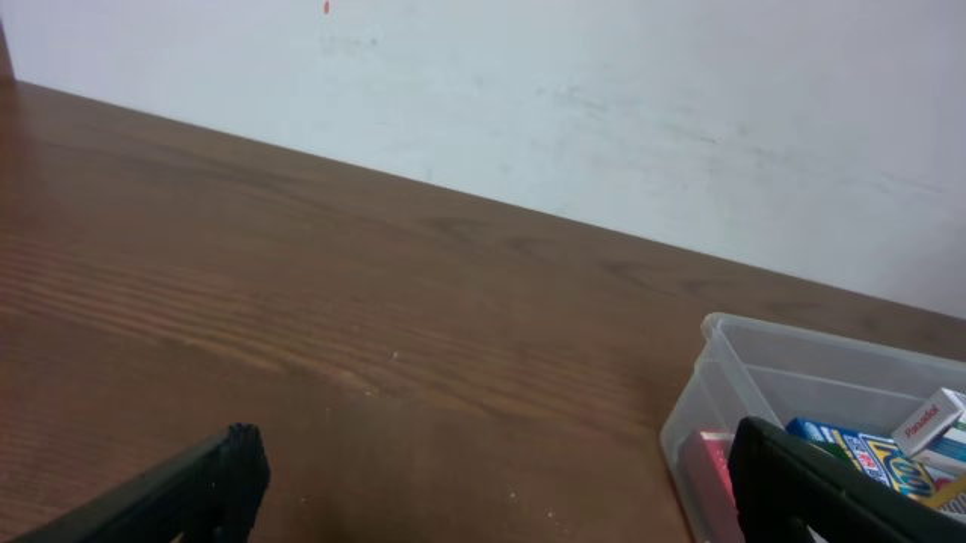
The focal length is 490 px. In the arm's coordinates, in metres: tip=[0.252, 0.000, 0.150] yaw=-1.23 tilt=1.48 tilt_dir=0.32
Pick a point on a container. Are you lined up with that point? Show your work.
Container: pixel (779, 371)
Going straight down, the gripper lands: below the image
Error right in the image ~ 0.228 m
Error up in the image ~ 0.181 m
Image right, in the arm's axes = (cos(yaw), sin(yaw)) = (cos(-1.23), sin(-1.23)) = (0.334, -0.942)
Image up, in the arm's axes = (-sin(yaw), cos(yaw)) = (0.942, 0.334)
Move = error right * image right + error up * image up = 0.228 * (0.334, -0.942) + 0.181 * (0.942, 0.334) = (0.247, -0.154) m
Goal = tip + move = (0.252, 0.000) + (0.247, -0.154) = (0.499, -0.154) m
Length of the move = sqrt(0.247**2 + (-0.154)**2) = 0.291 m
Lined up (within 0.02 m)? 0.291 >= 0.02, so no
